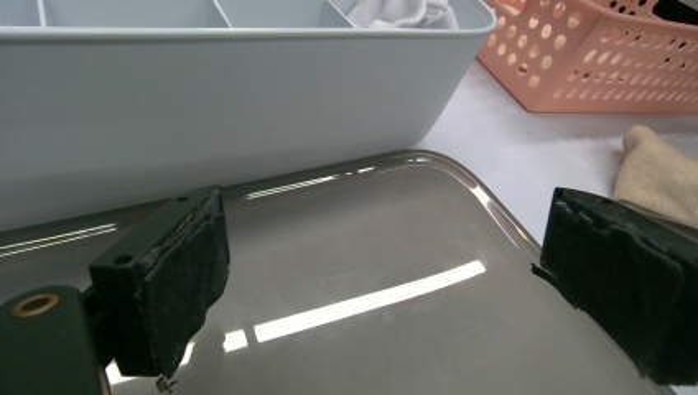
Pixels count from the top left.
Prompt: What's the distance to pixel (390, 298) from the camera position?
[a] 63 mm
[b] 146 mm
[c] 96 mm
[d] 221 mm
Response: [b] 146 mm

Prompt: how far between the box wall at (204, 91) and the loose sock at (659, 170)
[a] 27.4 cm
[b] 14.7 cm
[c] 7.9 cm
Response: [a] 27.4 cm

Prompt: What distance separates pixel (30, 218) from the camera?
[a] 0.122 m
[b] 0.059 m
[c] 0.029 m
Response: [a] 0.122 m

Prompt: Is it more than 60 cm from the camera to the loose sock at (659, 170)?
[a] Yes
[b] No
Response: [b] No

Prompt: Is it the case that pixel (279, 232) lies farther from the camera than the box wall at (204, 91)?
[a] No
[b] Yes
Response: [b] Yes

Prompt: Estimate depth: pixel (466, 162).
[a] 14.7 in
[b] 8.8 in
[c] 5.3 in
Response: [b] 8.8 in

